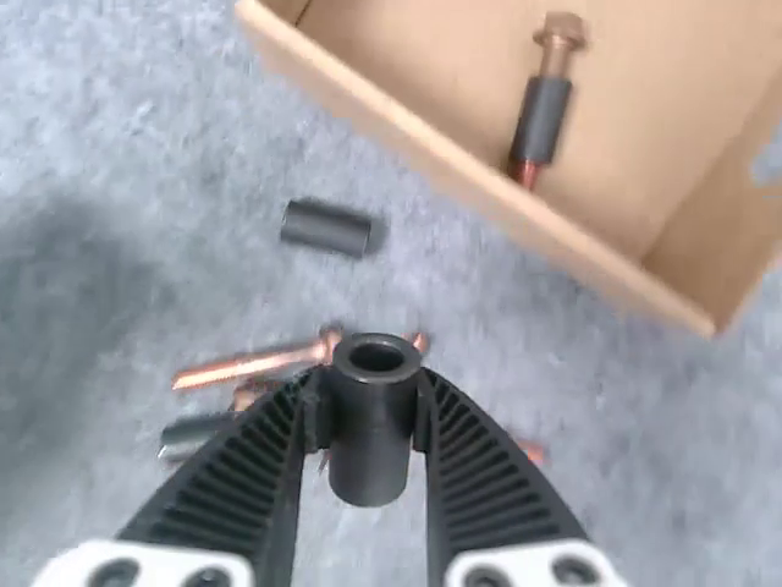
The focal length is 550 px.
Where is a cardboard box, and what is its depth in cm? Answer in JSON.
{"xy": [464, 171], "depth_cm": 17.1}
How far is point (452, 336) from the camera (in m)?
0.248
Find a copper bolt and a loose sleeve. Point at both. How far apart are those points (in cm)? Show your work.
Copper bolt: pixel (246, 365), depth ≈ 23.1 cm
Loose sleeve: pixel (326, 228), depth ≈ 22.0 cm
Offset across the image ≈ 6.6 cm
Depth offset = 23.1 - 22.0 = 1.1 cm
Distance = √(offset across the image² + depth offset²) = √(6.6² + 1.1²) = 6.7 cm
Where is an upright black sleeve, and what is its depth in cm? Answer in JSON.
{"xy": [369, 433], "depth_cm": 11.7}
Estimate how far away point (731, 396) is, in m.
0.267
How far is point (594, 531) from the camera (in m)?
0.269
